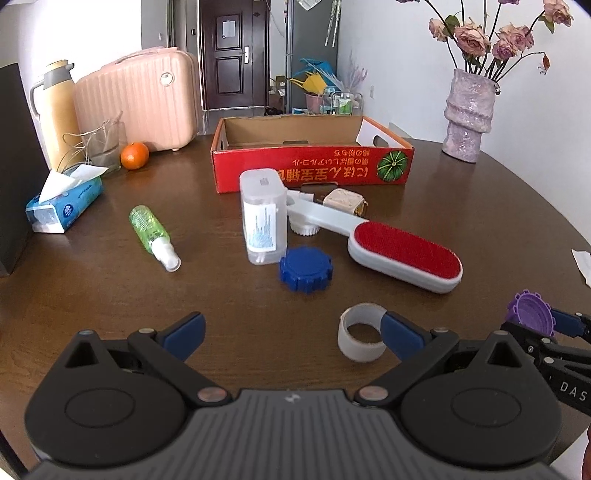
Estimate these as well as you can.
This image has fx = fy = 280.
To pick up the blue cap at (306, 268), how wide is it across in mm? Leave out the unit.

54

The blue cap at (306, 268) from the pink case at (148, 98), distance in mm? Leave out the unit.

515

nearer the camera? the open red cardboard box at (314, 155) or the red lint brush at (405, 256)

red lint brush

What's the distance between the open red cardboard box at (314, 155) and the green spray bottle at (153, 233) in mm? Leave out the unit.

252

